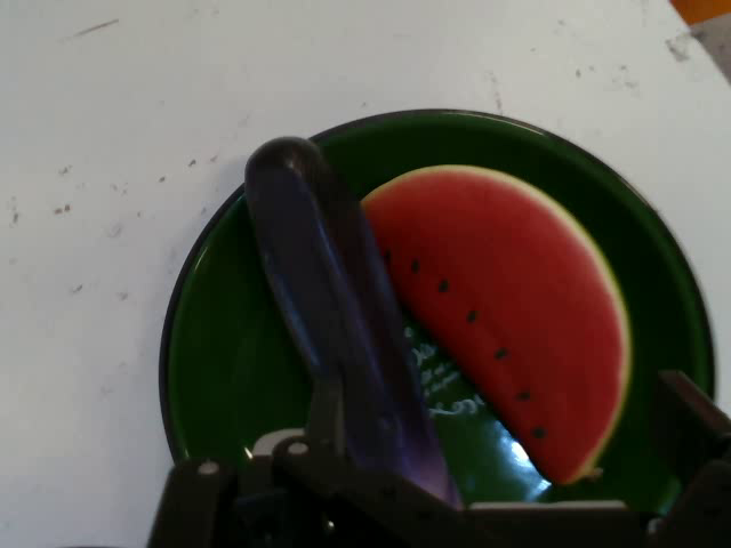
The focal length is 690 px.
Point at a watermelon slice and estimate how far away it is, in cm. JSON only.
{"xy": [493, 265], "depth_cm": 28.2}
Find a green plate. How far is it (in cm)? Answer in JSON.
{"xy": [234, 385], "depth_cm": 30.7}
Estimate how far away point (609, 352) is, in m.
0.260
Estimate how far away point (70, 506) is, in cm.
30.4
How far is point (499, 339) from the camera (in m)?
0.282
